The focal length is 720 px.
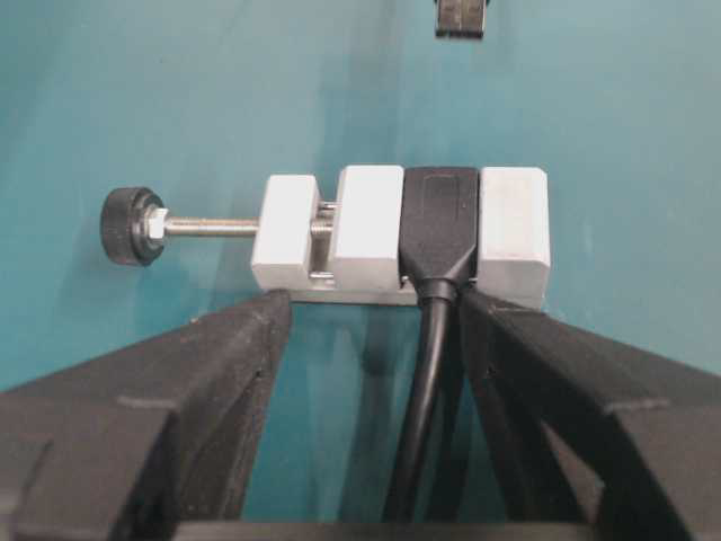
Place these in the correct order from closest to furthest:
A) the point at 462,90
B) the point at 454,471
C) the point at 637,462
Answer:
the point at 637,462
the point at 454,471
the point at 462,90

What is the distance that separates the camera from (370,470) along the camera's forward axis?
0.14 metres

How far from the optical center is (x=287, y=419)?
0.15 metres

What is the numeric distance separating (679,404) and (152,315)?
0.12 metres

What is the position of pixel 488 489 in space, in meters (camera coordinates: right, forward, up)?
(0.026, 0.133, -0.042)

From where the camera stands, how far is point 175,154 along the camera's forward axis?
0.19 meters

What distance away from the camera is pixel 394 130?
0.18 m

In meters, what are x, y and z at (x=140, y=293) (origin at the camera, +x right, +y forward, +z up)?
(-0.048, 0.165, -0.006)

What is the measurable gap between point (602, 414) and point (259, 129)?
0.13 meters

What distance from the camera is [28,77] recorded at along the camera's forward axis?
0.680ft

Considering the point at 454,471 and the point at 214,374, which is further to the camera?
the point at 454,471

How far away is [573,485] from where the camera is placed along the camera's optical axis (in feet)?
0.33

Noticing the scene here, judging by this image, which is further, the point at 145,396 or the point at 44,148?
the point at 44,148

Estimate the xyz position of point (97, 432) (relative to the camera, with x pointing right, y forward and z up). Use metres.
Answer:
(-0.024, 0.068, -0.016)

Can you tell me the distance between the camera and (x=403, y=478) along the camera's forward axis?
0.14m

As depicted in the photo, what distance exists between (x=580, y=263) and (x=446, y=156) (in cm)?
4.2

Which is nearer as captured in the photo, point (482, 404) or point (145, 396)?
point (145, 396)

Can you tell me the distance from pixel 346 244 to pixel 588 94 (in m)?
0.08

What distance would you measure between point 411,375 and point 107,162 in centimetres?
9.9

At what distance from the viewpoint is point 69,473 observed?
0.06m

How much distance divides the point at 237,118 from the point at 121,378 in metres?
0.12

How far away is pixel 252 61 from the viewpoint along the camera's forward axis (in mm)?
200

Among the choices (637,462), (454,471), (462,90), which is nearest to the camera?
(637,462)
